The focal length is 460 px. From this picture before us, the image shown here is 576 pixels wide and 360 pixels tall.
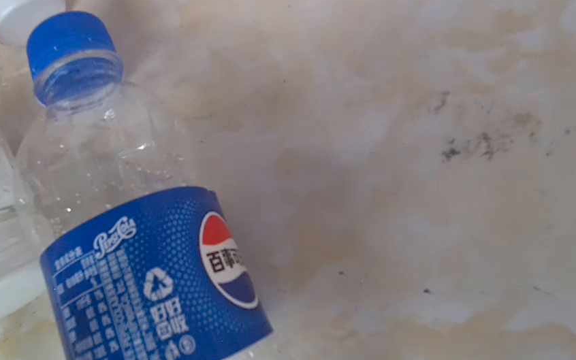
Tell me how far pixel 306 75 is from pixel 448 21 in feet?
0.150

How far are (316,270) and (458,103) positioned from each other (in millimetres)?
66

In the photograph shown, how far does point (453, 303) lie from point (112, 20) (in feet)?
0.504

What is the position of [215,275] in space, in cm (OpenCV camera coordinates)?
(-1.9, 2.2, 11.5)

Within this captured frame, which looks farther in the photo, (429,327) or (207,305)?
(429,327)

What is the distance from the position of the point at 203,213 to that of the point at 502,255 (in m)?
0.091

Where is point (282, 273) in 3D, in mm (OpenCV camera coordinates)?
(-3, 29, 159)

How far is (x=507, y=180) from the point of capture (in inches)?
6.19

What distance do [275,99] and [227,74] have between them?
0.066ft

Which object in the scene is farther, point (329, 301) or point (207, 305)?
point (329, 301)

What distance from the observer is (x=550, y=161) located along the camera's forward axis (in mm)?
157

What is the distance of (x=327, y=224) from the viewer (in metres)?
0.160

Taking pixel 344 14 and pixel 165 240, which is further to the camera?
pixel 344 14

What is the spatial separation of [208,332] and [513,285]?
94mm

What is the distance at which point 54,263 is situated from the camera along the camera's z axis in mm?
111

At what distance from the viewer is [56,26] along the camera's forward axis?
0.137m

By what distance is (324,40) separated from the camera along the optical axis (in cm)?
16.6

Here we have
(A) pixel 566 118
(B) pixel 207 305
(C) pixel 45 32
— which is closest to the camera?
(B) pixel 207 305

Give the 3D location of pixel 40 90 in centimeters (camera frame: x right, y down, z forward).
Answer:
(-8.2, -2.8, 13.8)

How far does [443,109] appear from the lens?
0.161m

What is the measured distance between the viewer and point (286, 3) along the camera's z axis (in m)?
0.169

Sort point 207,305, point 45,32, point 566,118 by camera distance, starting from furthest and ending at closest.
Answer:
point 566,118, point 45,32, point 207,305

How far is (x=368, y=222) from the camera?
6.25 inches
